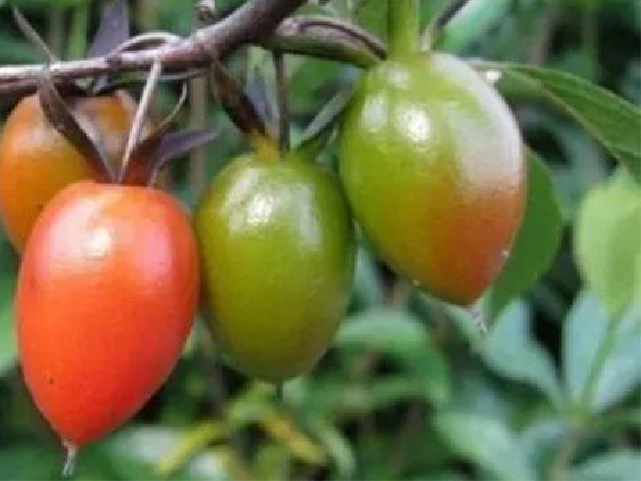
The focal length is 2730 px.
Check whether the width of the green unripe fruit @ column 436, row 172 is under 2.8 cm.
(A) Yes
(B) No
(A)

